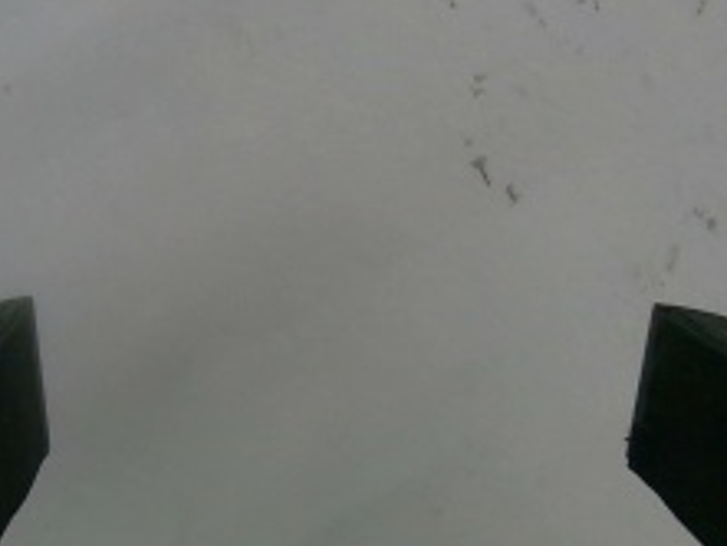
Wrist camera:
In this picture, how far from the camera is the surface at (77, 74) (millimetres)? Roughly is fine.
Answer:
164 mm
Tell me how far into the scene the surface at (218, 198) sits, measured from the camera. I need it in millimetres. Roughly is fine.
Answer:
173 mm
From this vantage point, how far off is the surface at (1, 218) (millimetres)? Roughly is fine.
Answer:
164 mm
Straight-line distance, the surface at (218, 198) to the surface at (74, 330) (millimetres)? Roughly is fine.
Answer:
49 mm
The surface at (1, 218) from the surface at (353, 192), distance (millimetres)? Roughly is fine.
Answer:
87 mm
